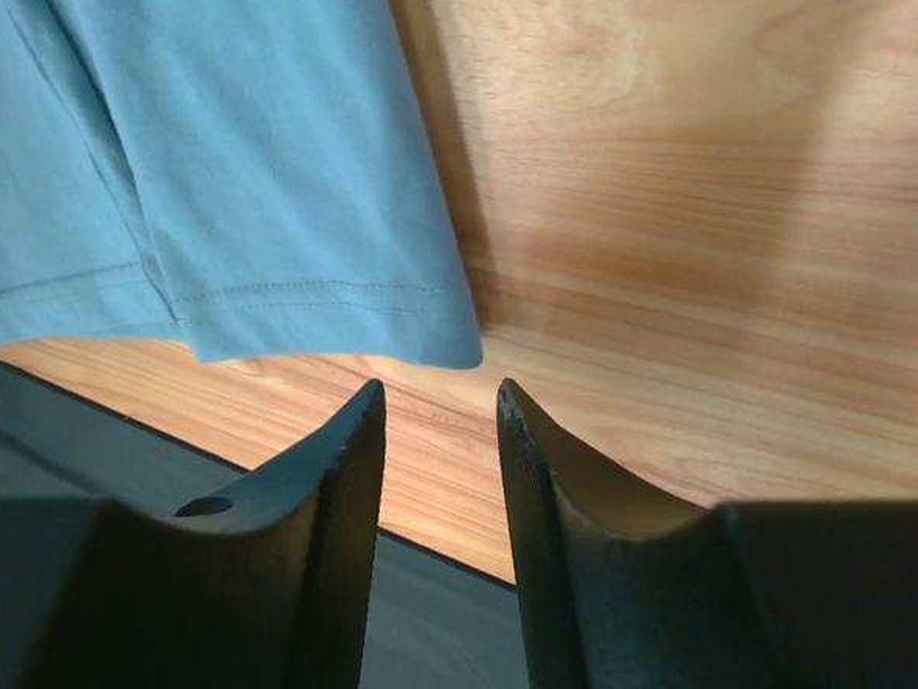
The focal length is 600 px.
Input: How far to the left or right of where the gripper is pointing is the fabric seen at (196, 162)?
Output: That's 70 millimeters to the left.
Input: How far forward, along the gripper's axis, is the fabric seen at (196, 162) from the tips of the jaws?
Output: About 62 millimeters, forward only.
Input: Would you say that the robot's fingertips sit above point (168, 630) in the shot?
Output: Yes.
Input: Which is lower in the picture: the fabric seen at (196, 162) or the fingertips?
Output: The fingertips are lower in the picture.
